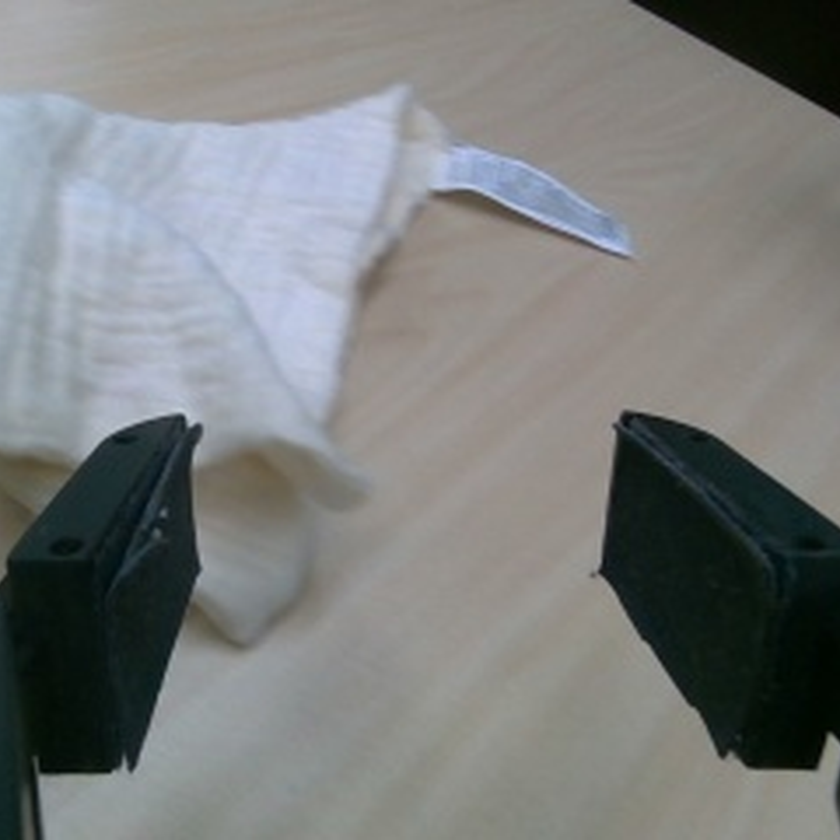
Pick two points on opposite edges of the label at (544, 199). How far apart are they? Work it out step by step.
Real span ≈ 8.9 cm
Edges: (447, 165), (625, 229)
Span in the image = √((625 − 447)² + (229 − 165)²) = 189 px
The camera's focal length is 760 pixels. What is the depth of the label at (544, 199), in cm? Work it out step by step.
Distance from the camera = focal length × real span / span in the image = 760 × 8.9 / 189 = 35.8 cm
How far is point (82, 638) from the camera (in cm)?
6.9
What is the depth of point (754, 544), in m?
0.07
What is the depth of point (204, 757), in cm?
16.4
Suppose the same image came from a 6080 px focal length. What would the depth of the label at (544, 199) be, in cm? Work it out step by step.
Distance from the camera = focal length × real span / span in the image = 6080 × 8.9 / 189 = 286.3 cm
